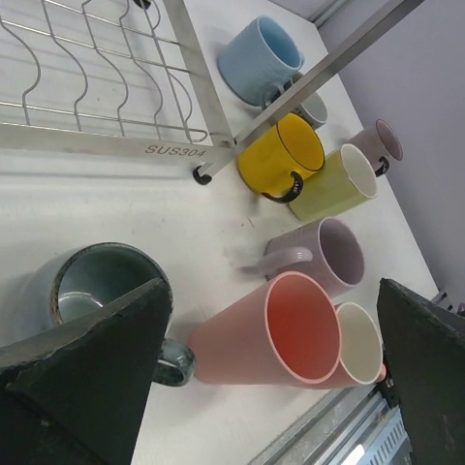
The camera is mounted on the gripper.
the pink mug @ x=299, y=349_width: 77 mm
depth order the pink mug @ x=299, y=349 vs the pale green cup @ x=345, y=183 - farther: The pale green cup
the grey-blue cup @ x=261, y=57 to the pink mug @ x=299, y=349 straight line: 402 mm
the pale green cup @ x=345, y=183 aperture needed: 65 mm
the pink mug @ x=299, y=349 max extent: 129 mm
